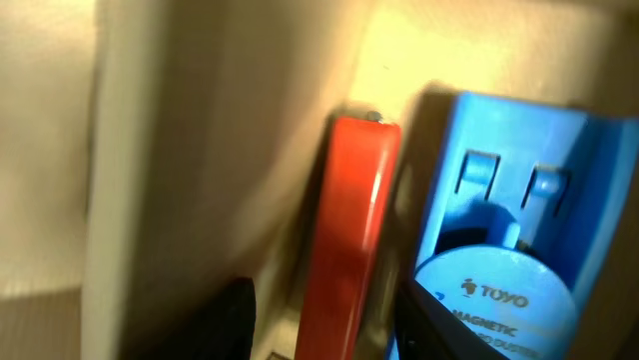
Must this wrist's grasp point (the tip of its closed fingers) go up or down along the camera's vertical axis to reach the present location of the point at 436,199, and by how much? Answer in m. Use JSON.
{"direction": "up", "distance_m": 0.027}

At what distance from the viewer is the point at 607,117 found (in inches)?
4.29

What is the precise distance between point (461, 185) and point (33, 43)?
177mm

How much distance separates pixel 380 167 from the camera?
0.102 meters

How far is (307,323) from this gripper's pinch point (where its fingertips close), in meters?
0.024

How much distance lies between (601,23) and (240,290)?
139 millimetres

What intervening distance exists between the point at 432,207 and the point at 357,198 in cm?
2.7

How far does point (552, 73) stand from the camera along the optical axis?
0.362 ft

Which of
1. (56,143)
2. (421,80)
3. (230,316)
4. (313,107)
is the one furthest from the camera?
(56,143)

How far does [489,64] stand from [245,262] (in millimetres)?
107

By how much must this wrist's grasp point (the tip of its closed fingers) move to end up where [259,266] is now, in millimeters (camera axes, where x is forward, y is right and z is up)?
(10, -19, 6)

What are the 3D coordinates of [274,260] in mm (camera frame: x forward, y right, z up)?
(117, -17, -29)

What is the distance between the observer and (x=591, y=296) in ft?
0.397

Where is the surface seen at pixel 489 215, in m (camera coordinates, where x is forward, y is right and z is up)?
(0.113, 0.059, -0.012)

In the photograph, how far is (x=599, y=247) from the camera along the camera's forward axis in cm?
9.7

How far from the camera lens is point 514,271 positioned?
3.98 inches

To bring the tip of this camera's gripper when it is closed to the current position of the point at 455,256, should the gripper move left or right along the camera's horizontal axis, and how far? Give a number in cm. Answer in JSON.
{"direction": "right", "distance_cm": 4.5}

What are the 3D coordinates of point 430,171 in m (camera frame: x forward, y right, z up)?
(0.127, 0.043, 0.003)

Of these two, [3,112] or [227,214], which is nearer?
[227,214]

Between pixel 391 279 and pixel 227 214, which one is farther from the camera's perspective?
pixel 391 279

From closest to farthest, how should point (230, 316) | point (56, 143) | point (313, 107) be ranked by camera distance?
point (230, 316), point (313, 107), point (56, 143)

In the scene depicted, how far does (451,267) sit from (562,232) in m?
0.040

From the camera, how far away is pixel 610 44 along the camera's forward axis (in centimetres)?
10.5

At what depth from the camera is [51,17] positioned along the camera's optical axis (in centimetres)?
13.0

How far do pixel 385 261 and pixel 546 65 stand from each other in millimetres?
94

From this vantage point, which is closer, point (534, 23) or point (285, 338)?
point (534, 23)

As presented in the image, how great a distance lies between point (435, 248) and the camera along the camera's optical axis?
11.8 centimetres
